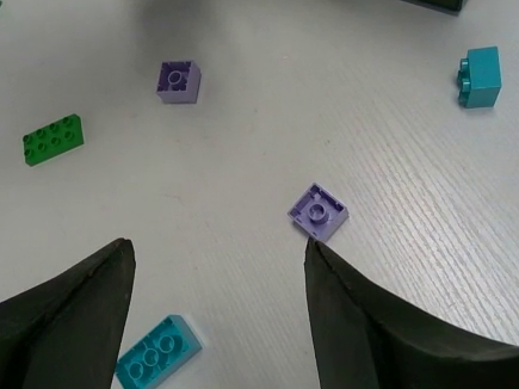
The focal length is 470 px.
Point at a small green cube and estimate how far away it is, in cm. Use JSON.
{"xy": [60, 137], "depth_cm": 45.7}
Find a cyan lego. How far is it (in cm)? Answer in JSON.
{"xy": [479, 69], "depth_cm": 32.3}
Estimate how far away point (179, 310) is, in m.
0.38
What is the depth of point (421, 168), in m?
0.35
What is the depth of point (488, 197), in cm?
33.0
